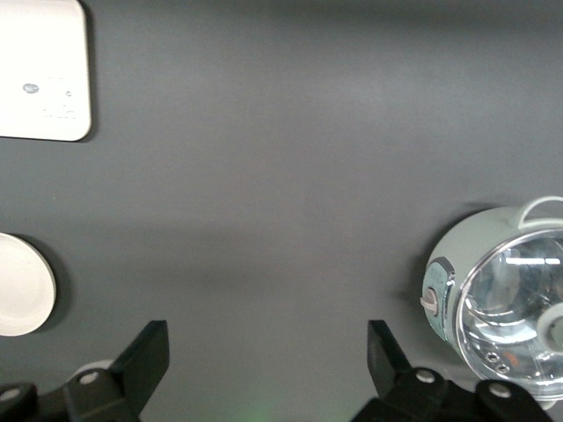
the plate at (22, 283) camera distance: 0.627 m.
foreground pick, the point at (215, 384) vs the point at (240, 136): The point at (240, 136).
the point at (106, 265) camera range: 0.613 m.
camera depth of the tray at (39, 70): 0.545 m.
